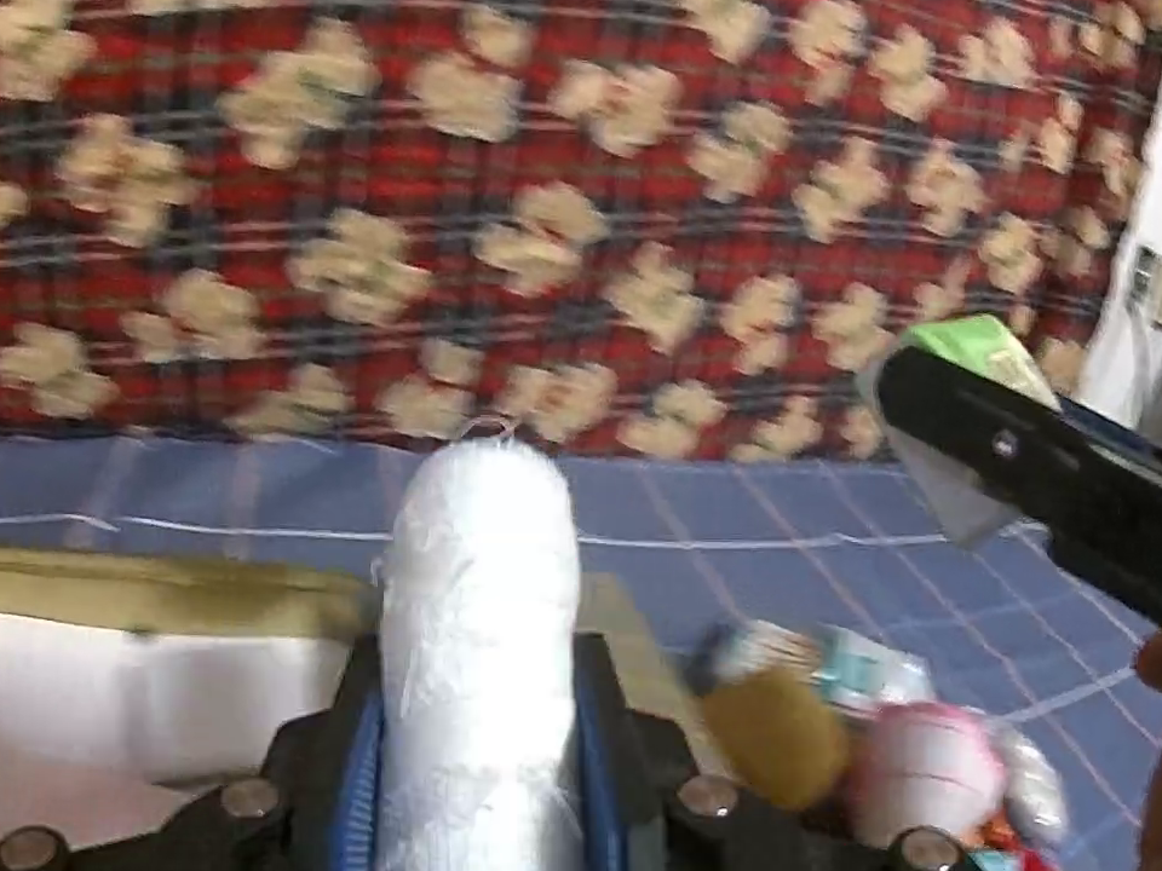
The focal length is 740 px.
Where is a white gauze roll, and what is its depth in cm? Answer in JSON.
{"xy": [483, 869], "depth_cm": 7.8}
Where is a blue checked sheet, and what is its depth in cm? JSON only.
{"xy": [792, 541], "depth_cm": 46.5}
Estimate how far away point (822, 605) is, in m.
0.407
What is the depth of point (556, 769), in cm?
8.9
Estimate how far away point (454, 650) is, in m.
0.097
